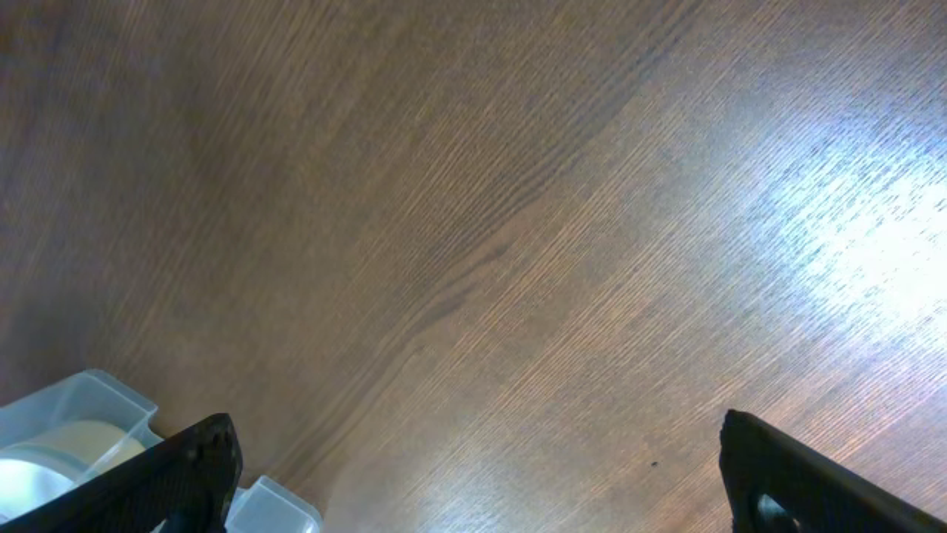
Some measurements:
[request] Depth estimate for the container @ <77, 419>, please.
[reply] 15.0 inches.
[request] What lateral offset separates the container @ <77, 419> from the gripper's fingertips?
[reply] 12.4 inches to the left.
